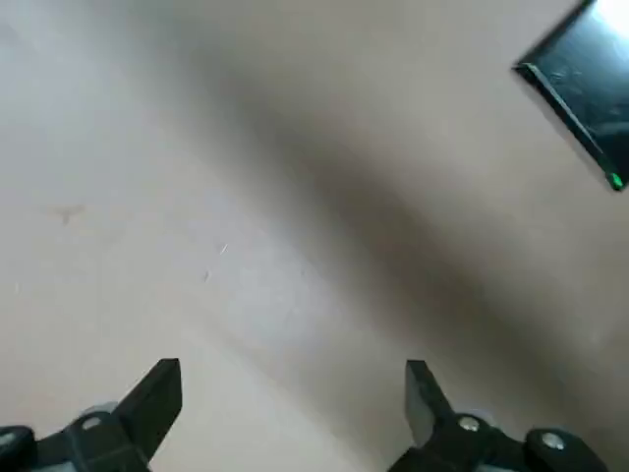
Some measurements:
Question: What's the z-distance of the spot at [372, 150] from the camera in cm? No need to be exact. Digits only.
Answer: 46

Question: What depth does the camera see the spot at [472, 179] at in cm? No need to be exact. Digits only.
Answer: 47

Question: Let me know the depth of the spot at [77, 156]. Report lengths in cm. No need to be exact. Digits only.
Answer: 46

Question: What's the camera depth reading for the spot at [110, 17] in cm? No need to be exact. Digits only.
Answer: 43

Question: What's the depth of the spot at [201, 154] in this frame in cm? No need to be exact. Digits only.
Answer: 46

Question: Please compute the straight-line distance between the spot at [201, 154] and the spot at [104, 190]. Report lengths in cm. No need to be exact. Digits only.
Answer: 13

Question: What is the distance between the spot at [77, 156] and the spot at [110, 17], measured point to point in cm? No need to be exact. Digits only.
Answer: 17

